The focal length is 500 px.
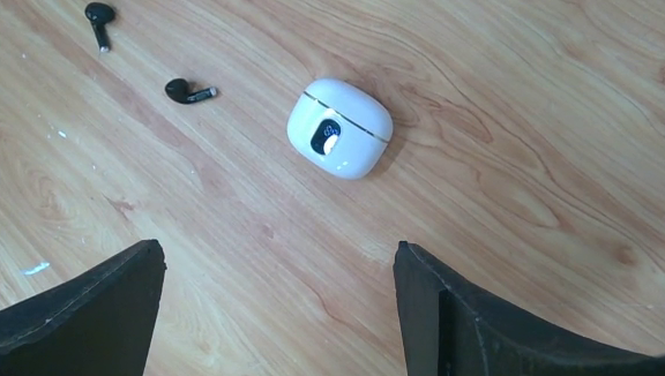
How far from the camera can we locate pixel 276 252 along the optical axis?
295 millimetres

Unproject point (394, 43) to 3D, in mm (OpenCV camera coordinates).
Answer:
(33, -77, 270)

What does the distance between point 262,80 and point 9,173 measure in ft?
0.742

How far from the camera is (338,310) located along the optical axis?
0.285 meters

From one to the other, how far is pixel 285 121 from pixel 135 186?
0.386 ft

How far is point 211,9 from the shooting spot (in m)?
0.303

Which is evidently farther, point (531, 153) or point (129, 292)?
point (531, 153)

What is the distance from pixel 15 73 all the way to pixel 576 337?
410mm

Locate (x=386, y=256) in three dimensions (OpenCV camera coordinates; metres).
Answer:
(0.029, 0.038, 0.275)

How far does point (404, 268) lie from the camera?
0.428ft

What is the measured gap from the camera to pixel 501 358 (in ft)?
0.228

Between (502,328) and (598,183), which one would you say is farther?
(598,183)

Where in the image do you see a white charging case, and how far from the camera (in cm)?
[340, 127], 25.5 cm

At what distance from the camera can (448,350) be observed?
0.093m

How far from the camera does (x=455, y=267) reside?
0.264 meters

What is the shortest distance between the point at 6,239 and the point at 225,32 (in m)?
0.244

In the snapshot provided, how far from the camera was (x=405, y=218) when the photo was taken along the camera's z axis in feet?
0.890

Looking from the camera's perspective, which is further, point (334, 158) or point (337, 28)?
point (337, 28)
